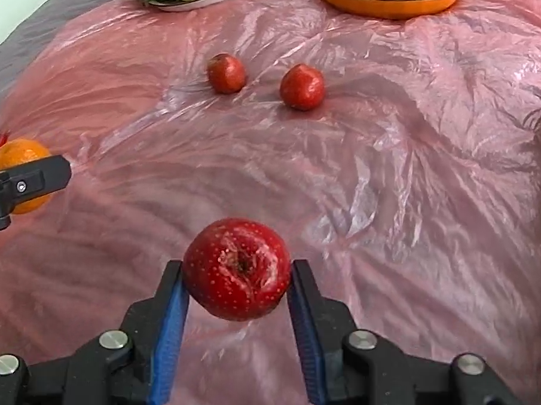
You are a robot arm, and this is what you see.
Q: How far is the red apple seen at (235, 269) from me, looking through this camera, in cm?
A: 10.0 centimeters
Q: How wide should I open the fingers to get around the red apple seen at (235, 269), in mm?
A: 31 millimeters
